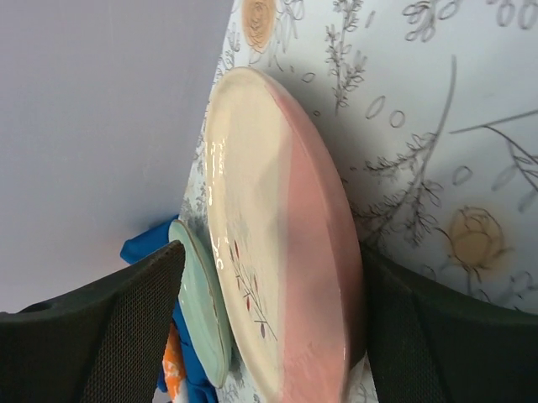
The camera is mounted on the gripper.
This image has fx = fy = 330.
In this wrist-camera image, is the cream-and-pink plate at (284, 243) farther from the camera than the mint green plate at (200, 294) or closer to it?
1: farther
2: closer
2
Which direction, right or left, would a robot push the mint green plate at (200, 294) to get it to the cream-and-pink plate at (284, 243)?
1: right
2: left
1
